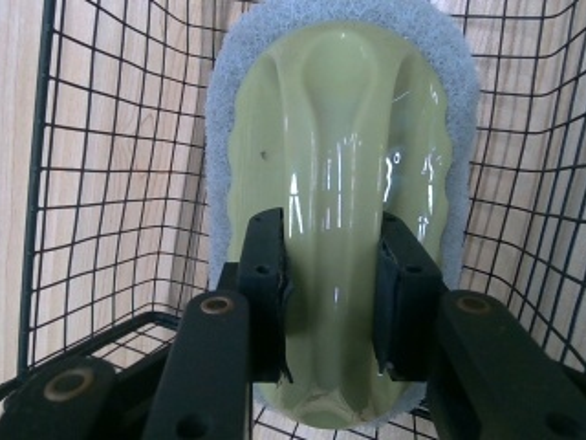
Estimate depth: the surface at (x=418, y=208). No need to be exact.
Approximately 0.10m
How far does the camera sit from the surface at (x=341, y=171)? No need to be exact.
Approximately 0.09m
Say which is more distant from the camera: the surface at (x=304, y=136) or the surface at (x=520, y=158).
The surface at (x=520, y=158)
What is the depth value of the surface at (x=326, y=239)? No need to be exact.
Approximately 0.09m
is the camera less than 0.06m away from the surface at (x=343, y=354)
(yes/no)
No
